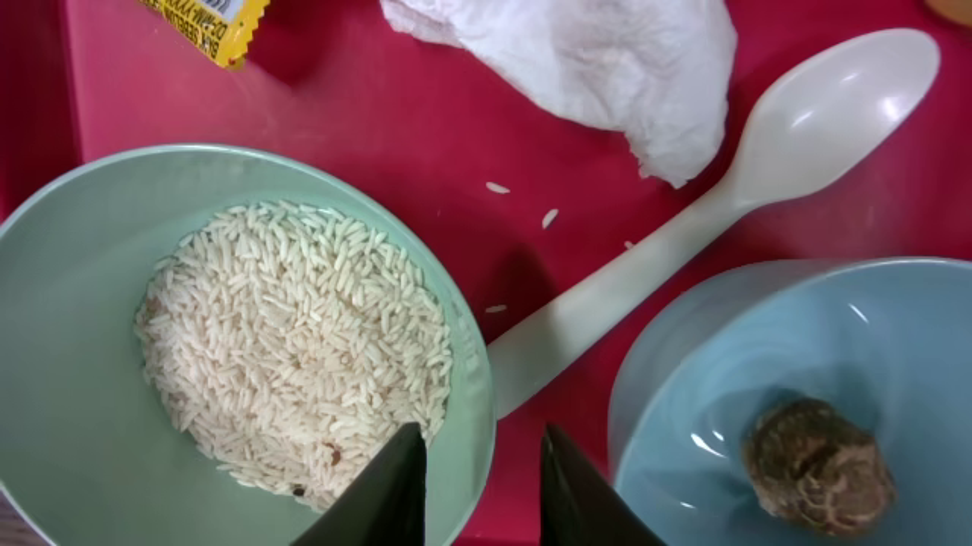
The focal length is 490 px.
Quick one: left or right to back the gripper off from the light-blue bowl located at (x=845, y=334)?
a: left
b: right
a
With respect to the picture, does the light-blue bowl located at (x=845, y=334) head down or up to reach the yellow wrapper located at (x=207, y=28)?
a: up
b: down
a
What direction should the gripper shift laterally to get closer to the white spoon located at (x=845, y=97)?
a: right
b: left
a
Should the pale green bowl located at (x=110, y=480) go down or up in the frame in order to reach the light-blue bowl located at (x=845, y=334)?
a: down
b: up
b
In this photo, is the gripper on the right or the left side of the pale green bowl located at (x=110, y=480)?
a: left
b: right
b
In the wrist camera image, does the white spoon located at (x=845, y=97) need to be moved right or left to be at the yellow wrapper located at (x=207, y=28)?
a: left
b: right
a
